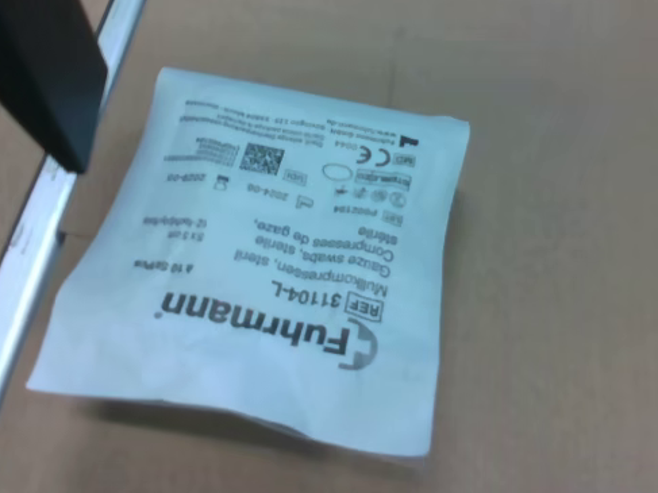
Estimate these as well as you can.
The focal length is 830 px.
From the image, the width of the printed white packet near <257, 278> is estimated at 2.7 in.
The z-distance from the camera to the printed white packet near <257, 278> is 6.3 in.
